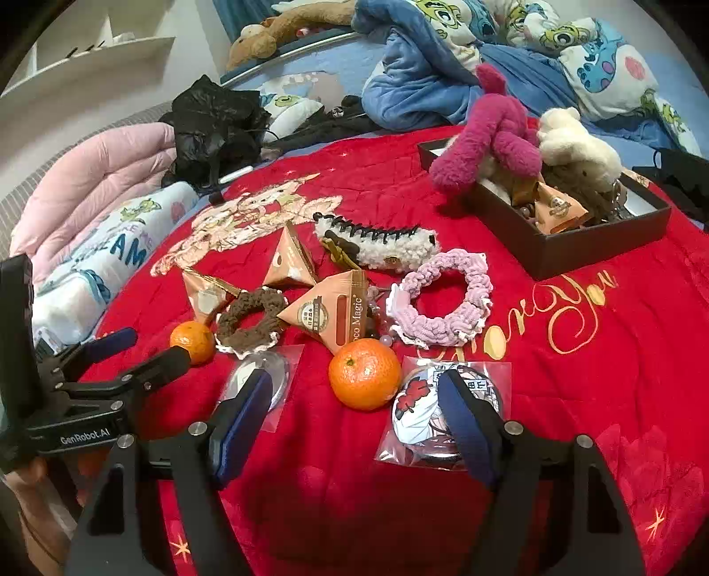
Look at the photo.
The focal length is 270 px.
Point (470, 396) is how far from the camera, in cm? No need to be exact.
8 cm
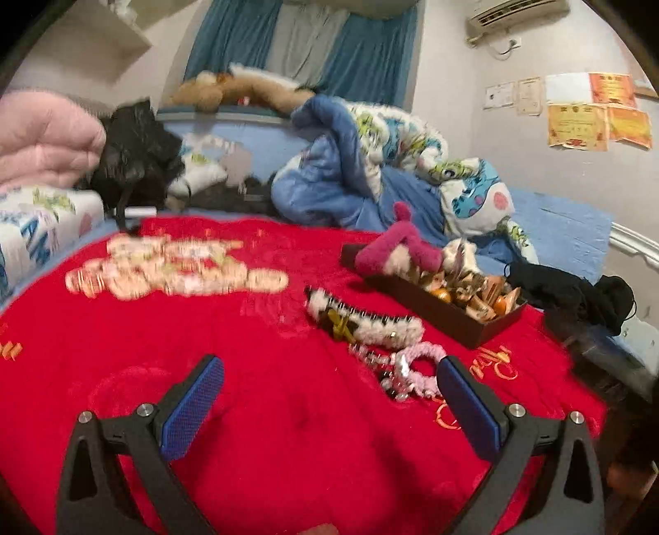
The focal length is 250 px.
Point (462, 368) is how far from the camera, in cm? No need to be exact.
9 cm
